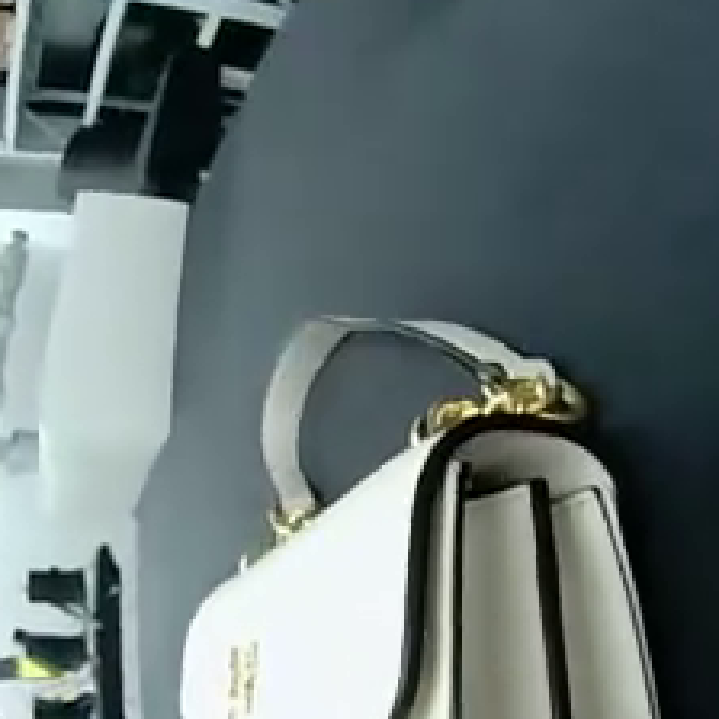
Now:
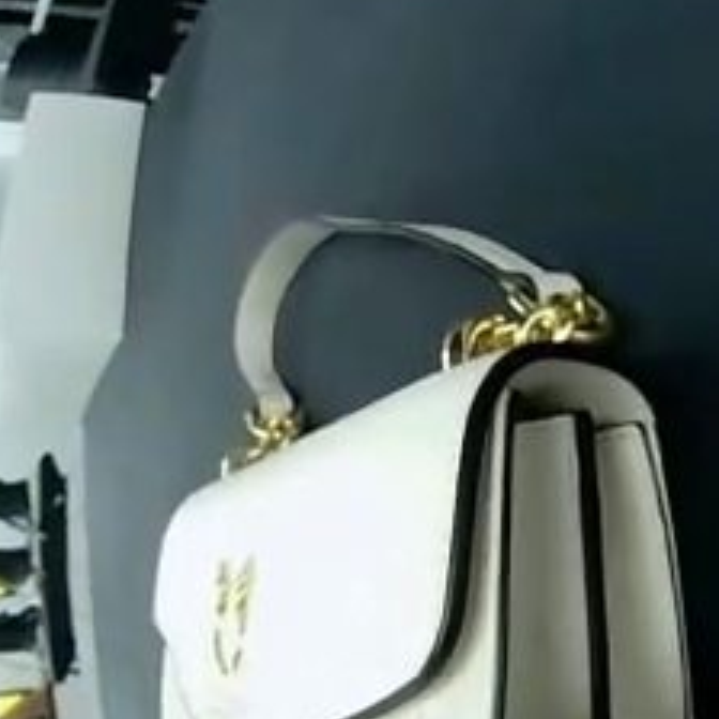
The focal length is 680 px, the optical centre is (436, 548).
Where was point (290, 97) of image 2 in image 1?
[314, 200]
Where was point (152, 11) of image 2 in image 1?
[198, 108]
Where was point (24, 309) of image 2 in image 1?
[74, 402]
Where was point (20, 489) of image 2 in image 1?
[76, 578]
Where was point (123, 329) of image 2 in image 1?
[170, 424]
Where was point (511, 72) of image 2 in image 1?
[500, 169]
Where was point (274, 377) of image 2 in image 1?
[298, 474]
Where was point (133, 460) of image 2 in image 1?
[178, 554]
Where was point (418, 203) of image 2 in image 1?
[423, 302]
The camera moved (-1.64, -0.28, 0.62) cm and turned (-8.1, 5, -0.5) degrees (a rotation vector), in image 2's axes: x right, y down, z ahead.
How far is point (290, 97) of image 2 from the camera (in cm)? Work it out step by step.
Match in image 1: (314, 200)
Lens distortion: too large to triangulate
Depth by eye ≈ 28.6 cm
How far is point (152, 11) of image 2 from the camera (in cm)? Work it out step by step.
Match in image 1: (198, 108)
Lens distortion: too large to triangulate
Depth by eye ≈ 138.8 cm
